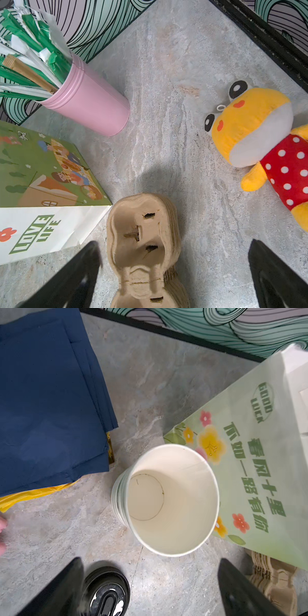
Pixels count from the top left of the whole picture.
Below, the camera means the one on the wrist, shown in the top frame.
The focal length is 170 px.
Must the end effector translate rightward to align with the pulp cup carrier near column 143, row 240? Answer yes or no. no
Determine the axial distance between the fingertips and the pulp cup carrier near column 143, row 240. Report lengths in cm. Tell me briefly. 13.1 cm forward.
